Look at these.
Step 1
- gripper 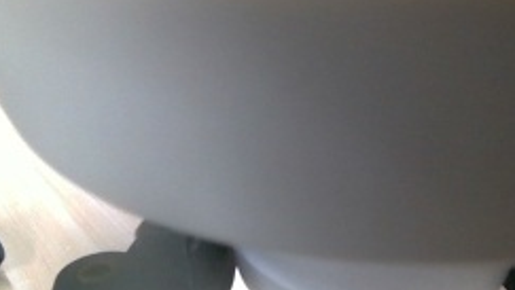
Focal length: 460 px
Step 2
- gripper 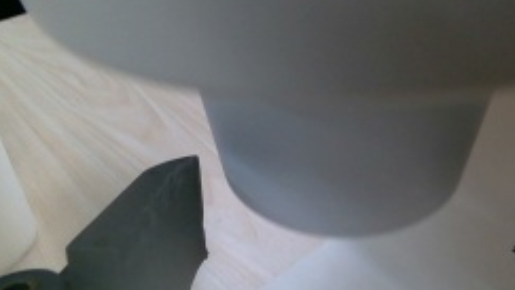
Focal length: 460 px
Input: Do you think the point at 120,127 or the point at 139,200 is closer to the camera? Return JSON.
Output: {"value": "point at 139,200"}
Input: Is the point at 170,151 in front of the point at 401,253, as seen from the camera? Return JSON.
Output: {"value": false}
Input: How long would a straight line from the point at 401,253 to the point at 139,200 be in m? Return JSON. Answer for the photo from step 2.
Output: {"value_m": 0.135}
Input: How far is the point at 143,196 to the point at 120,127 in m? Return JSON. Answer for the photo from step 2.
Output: {"value_m": 0.273}
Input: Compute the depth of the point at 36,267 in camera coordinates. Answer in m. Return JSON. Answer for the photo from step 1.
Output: {"value_m": 0.264}
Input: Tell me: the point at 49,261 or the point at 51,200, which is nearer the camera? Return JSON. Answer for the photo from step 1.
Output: {"value": "point at 49,261"}
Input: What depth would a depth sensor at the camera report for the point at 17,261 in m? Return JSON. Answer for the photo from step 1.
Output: {"value_m": 0.270}
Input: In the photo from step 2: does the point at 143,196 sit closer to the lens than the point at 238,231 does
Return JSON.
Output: {"value": true}
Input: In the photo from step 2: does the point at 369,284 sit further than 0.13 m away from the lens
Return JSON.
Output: {"value": true}
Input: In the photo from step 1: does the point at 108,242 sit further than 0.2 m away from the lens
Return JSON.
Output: {"value": true}
